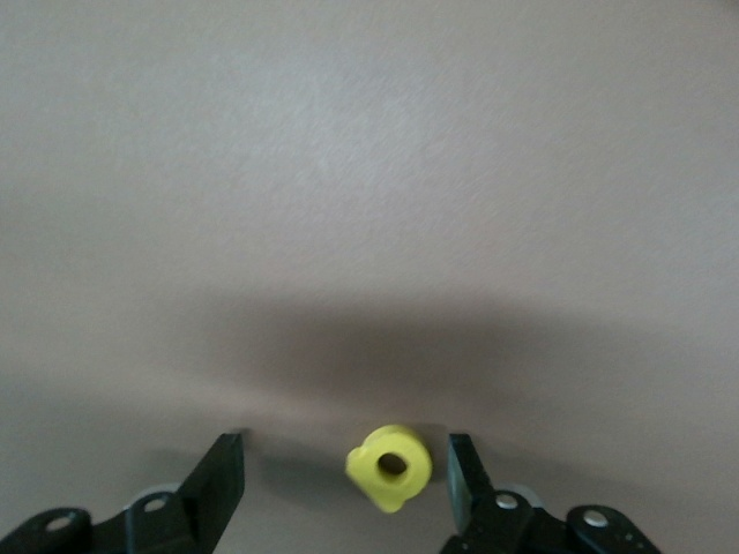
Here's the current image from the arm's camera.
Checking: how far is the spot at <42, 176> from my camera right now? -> ~151 mm
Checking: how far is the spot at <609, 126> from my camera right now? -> ~144 mm
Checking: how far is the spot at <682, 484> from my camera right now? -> ~156 mm
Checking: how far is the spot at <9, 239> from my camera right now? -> ~153 mm
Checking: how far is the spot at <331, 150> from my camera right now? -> ~148 mm
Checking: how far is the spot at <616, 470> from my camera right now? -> ~156 mm
